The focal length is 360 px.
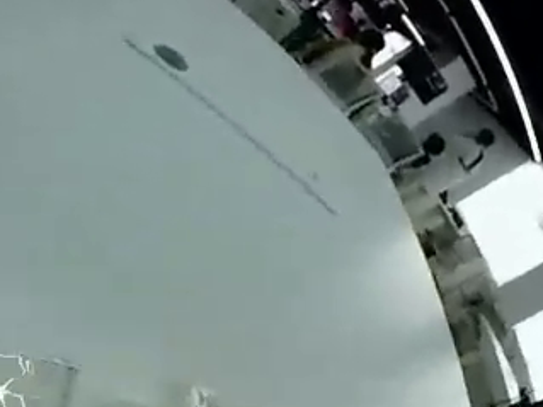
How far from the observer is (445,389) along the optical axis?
44.0 cm

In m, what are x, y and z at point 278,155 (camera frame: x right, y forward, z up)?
(0.007, 0.385, 0.051)

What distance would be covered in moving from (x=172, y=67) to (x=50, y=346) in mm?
279

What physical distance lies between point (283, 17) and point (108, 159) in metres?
2.91

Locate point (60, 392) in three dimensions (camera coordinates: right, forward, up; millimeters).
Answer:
(-74, 96, -62)

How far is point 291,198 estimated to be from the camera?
0.35m

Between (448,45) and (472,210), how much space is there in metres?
3.02

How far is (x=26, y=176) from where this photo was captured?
5.35 inches

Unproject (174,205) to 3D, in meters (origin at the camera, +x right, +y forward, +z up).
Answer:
(-0.057, 0.207, 0.000)

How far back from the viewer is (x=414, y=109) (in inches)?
225.64

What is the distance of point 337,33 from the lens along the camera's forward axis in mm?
3065

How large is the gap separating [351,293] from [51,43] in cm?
33.4

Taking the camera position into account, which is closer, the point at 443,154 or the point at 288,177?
the point at 288,177

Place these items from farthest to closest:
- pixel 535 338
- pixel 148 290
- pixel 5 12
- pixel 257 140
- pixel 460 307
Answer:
pixel 460 307 > pixel 535 338 > pixel 257 140 > pixel 5 12 > pixel 148 290

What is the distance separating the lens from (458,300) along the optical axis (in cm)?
428.2

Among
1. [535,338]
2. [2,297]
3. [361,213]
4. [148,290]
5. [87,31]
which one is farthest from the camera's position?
[535,338]

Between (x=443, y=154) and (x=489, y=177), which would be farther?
(x=489, y=177)

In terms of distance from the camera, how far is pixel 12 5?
188 mm

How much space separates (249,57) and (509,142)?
235.50 inches

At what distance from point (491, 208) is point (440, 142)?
2626mm

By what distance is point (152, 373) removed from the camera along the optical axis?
0.430ft

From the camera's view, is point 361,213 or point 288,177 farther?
point 361,213

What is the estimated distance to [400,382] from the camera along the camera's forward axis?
1.053 ft
